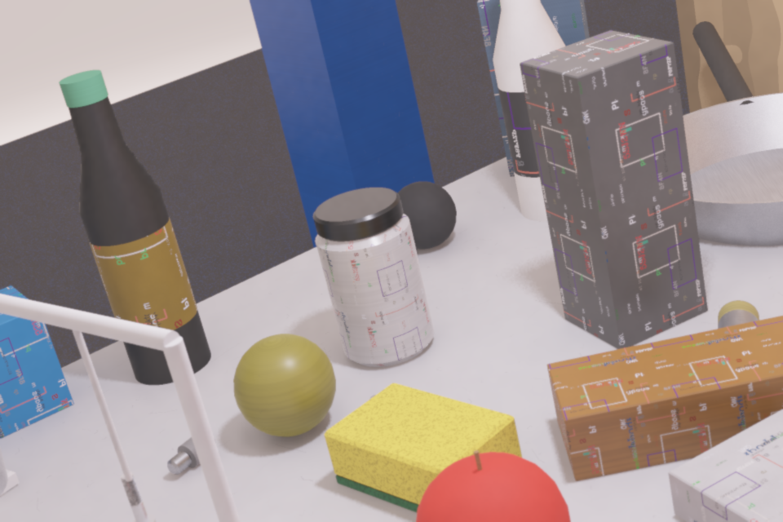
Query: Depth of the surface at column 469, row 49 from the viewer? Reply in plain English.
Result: Somewhere near 5033 millimeters.
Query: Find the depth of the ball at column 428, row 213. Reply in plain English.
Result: The depth is 1020 millimeters.
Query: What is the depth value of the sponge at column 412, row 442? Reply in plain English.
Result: About 709 millimeters from the camera.
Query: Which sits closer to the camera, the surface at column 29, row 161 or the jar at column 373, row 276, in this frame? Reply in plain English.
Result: That's the jar at column 373, row 276.
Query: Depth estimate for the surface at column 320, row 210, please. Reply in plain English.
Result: Maybe 864 millimeters.
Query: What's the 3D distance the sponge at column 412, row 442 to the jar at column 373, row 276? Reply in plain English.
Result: Around 166 millimeters, point to point.
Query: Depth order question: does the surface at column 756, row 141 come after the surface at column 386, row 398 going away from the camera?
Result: yes
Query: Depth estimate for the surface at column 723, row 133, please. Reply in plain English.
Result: Roughly 1086 millimeters.
